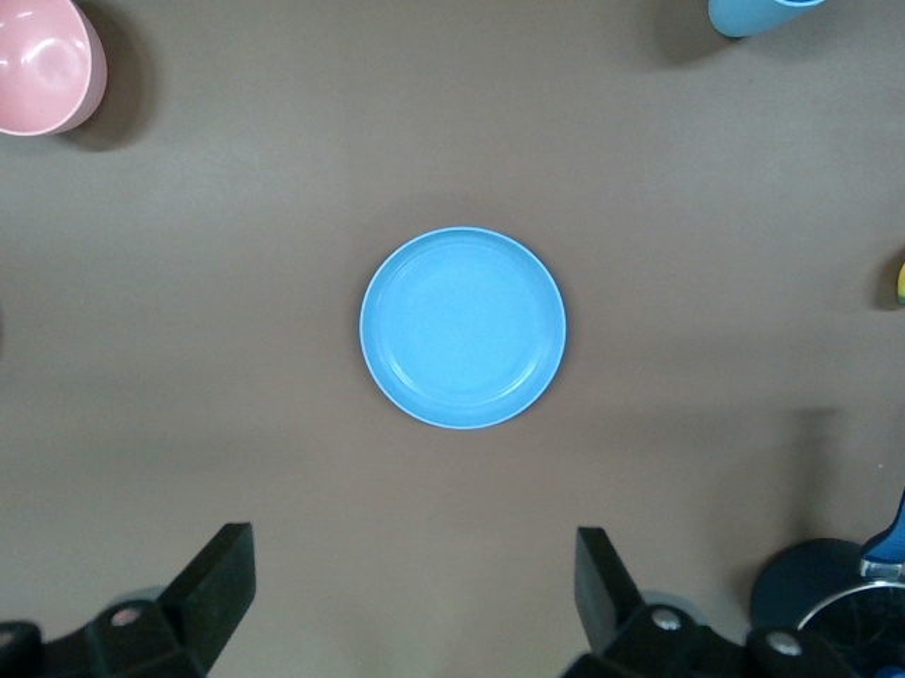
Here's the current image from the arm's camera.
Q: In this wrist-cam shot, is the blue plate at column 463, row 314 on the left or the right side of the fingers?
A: Confirmed: right.
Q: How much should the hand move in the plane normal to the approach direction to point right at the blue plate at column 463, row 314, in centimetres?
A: It's 2.1 cm to the right and 4.2 cm up in the gripper's frame.
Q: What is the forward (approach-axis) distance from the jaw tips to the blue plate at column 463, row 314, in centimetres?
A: 38.3 cm from the fingertips.
